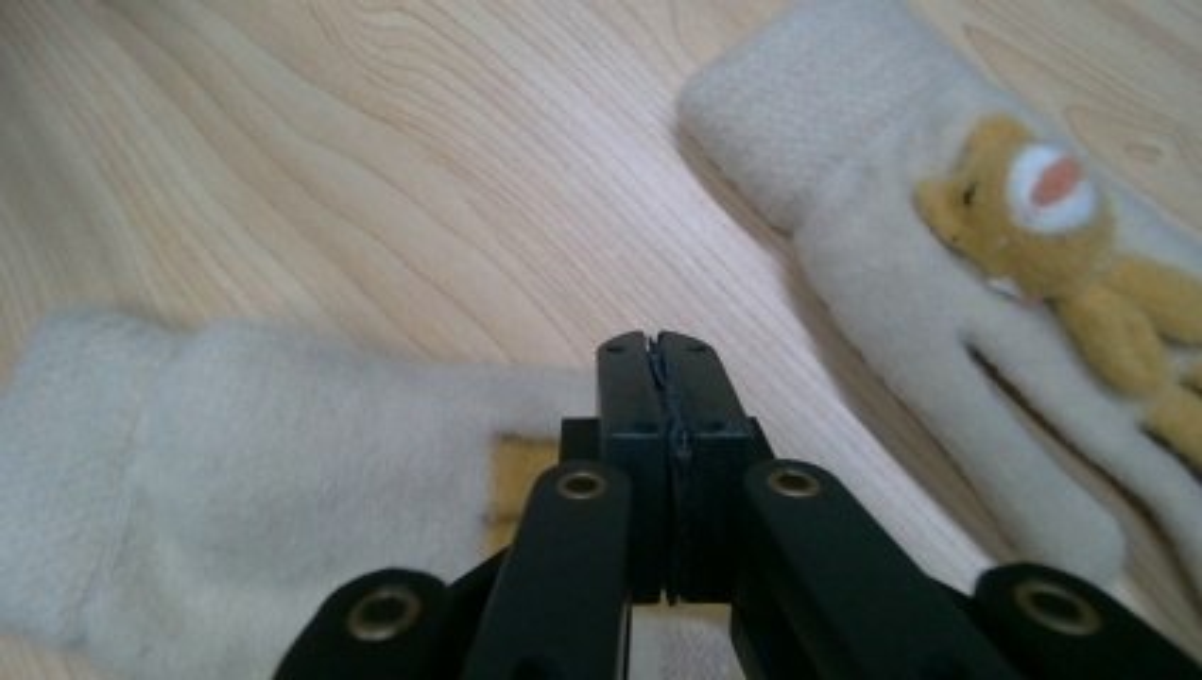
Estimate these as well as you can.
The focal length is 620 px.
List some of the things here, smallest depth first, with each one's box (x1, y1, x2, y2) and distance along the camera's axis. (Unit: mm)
- yellow plush bear: [916, 116, 1202, 470]; 138 mm
- white fabric glove: [0, 312, 595, 680]; 142 mm
- white fabric glove: [680, 0, 1202, 592]; 162 mm

